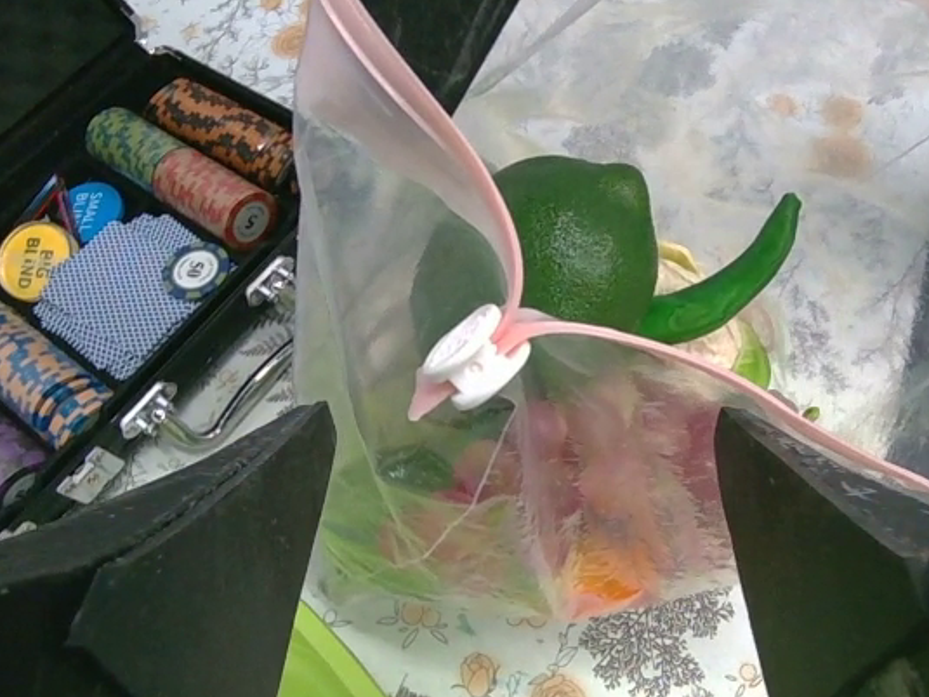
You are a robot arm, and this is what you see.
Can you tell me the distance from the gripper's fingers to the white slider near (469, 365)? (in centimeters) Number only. 3.6
